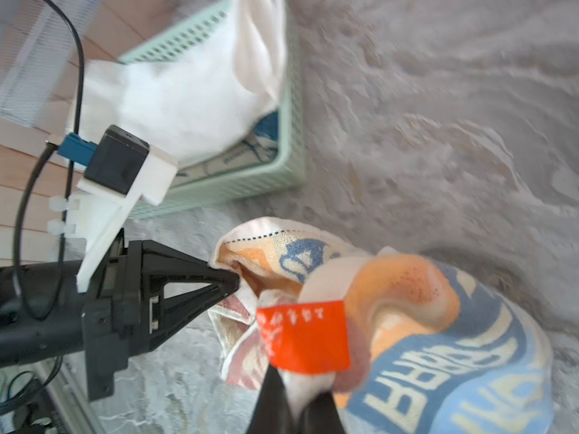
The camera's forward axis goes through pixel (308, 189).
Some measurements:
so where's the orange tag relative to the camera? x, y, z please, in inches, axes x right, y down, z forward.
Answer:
(0.1, 1.3, 2.7)
